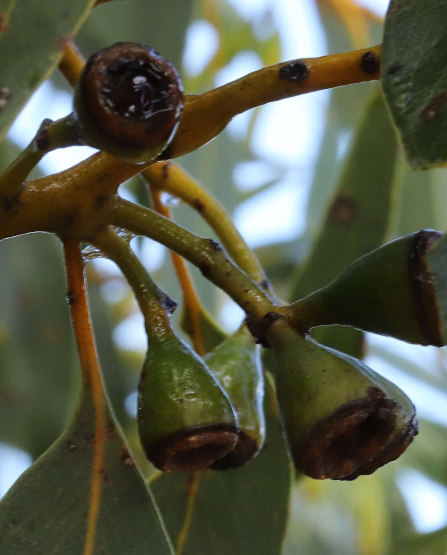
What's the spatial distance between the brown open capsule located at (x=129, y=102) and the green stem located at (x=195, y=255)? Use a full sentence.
The vector from the brown open capsule located at (x=129, y=102) to the green stem located at (x=195, y=255) has a length of 17 mm.
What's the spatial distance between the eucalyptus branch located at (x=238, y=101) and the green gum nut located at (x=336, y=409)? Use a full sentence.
The vector from the eucalyptus branch located at (x=238, y=101) to the green gum nut located at (x=336, y=409) has a length of 27 mm.
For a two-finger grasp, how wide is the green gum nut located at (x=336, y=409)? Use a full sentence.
The span of the green gum nut located at (x=336, y=409) from edge to edge is 9 mm.
